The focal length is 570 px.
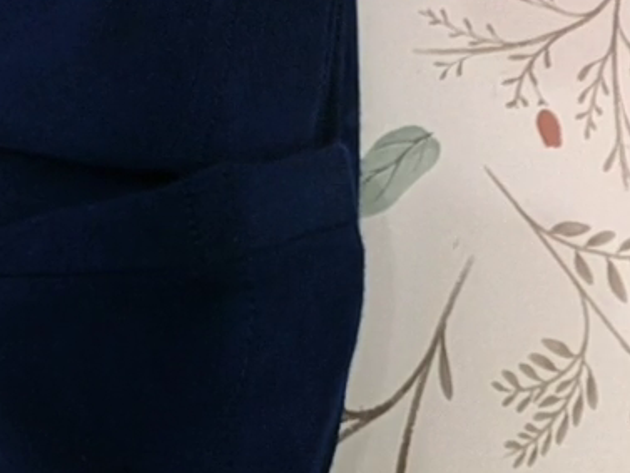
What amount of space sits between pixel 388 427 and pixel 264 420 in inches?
0.95

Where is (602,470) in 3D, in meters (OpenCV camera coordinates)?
(0.060, 0.045, 0.099)

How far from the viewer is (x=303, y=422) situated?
97mm

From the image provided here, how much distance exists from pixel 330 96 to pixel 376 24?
24mm

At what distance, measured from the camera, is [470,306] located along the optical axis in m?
0.11

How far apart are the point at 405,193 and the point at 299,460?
5.5 cm

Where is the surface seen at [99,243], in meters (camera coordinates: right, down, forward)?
(-0.042, 0.001, 0.107)

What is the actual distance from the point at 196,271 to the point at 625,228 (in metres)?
0.09

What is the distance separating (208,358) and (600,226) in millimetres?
83

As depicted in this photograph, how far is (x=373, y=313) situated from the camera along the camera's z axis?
108 mm

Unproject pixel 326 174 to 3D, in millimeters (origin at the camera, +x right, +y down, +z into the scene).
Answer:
(2, -11, 104)

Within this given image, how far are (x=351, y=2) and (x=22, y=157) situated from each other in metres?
0.08

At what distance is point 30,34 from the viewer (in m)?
0.12

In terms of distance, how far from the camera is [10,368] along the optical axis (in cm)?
10.4

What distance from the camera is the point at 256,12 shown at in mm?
116

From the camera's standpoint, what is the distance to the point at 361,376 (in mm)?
106

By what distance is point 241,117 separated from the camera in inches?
4.32

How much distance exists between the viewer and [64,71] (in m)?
0.12
